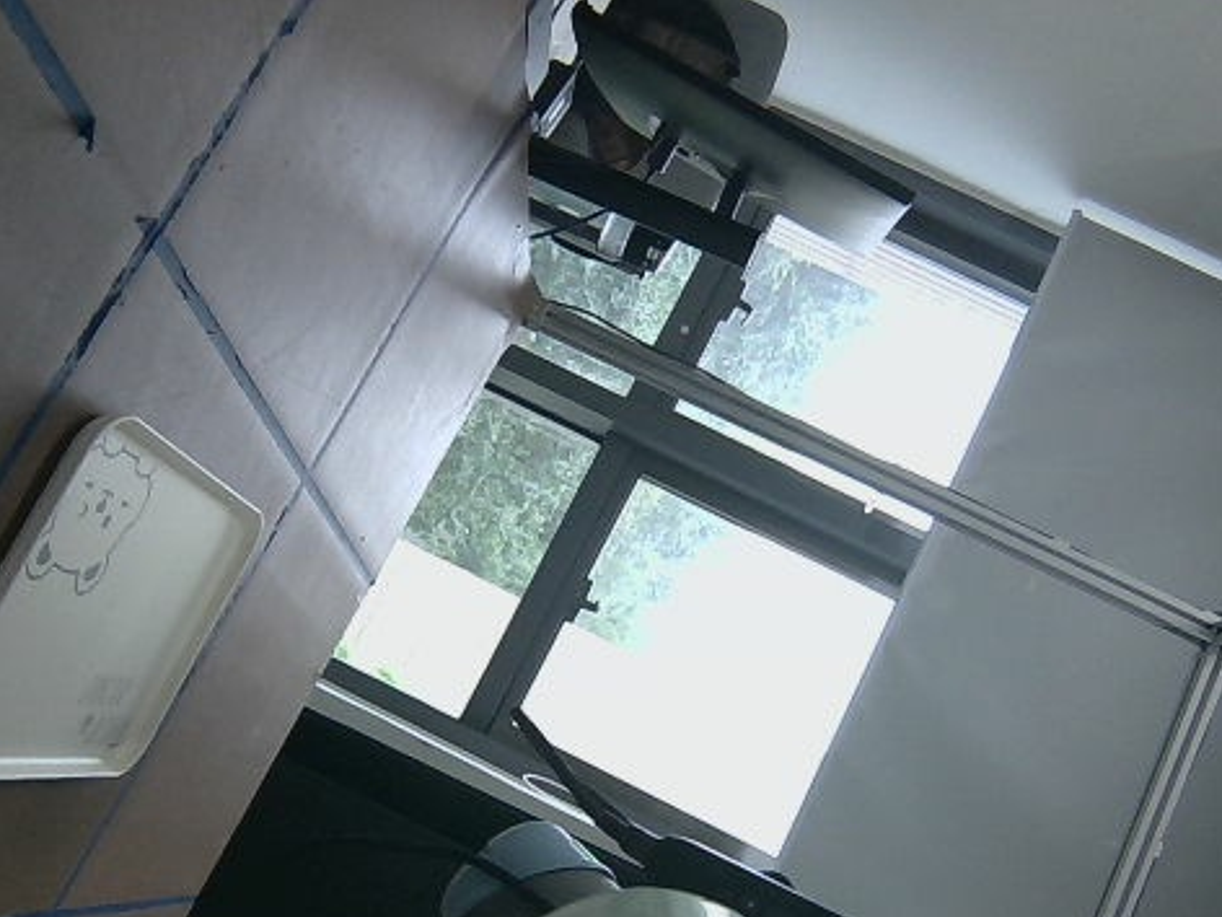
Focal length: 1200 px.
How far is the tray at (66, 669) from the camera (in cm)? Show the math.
True size ≈ 22.3 cm
Edges: (5, 779), (184, 455)
Size in pixels = sqrt((184 - 5)^2 + (779 - 455)^2) = 370 px
Distance = focal length * true size / size in pixels = 1200 * 22.3 / 370 = 72.3 cm
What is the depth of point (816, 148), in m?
1.002
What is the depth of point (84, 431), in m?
0.624
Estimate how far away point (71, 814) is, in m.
0.868
